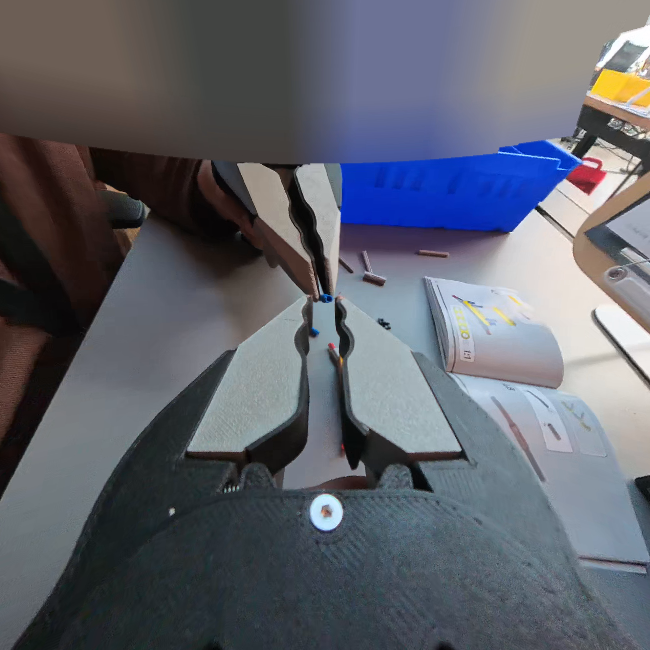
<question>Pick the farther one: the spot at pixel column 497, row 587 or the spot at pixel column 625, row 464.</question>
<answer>spot at pixel column 625, row 464</answer>
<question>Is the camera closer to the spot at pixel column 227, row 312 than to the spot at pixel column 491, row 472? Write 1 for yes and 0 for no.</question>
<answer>0</answer>
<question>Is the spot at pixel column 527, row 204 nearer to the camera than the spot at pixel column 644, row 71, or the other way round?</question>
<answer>spot at pixel column 527, row 204</answer>
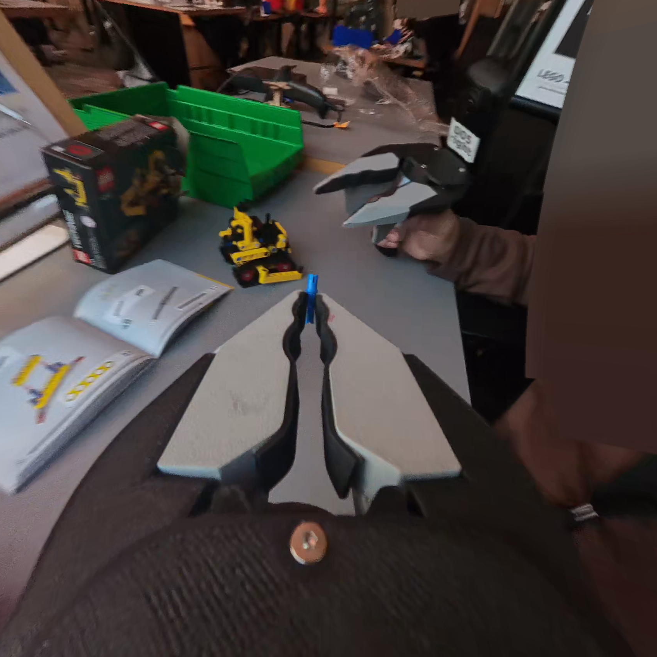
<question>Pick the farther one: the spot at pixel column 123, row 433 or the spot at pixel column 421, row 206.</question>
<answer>spot at pixel column 421, row 206</answer>
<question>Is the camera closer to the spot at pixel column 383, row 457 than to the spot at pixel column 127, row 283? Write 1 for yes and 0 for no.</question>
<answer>1</answer>
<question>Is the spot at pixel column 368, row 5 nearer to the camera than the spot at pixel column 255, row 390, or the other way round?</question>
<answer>spot at pixel column 255, row 390</answer>
